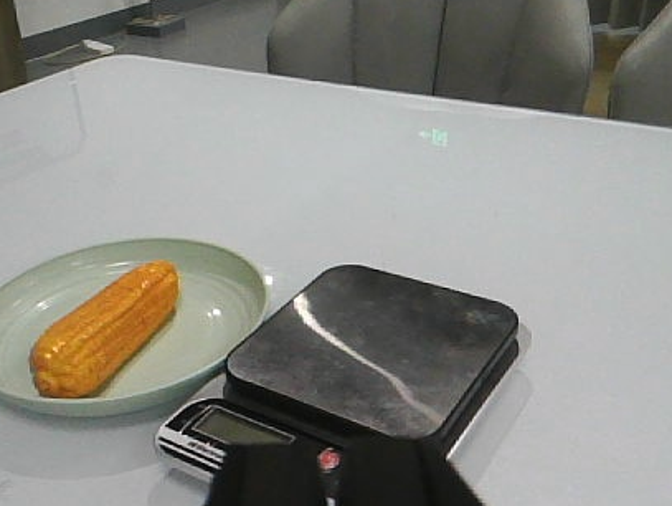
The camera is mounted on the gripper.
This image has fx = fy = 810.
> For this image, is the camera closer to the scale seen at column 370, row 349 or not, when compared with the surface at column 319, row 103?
Yes.
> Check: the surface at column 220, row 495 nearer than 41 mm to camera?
No.
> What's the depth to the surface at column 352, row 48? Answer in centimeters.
130.2
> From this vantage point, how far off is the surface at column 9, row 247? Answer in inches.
27.0
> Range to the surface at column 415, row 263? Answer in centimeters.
63.5
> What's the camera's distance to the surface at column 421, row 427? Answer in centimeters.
40.9
